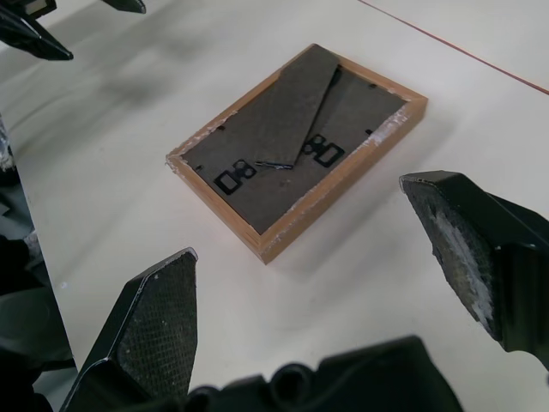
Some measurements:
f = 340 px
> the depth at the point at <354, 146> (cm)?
22.0 centimetres.
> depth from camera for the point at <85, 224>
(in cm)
26.5 centimetres or so.
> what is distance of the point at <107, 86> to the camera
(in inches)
Roughly 13.4 inches from the viewpoint.
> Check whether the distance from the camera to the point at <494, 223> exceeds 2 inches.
yes
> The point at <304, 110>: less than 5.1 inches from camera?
no
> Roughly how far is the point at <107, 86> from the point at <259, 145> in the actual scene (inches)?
My estimate is 8.2 inches.
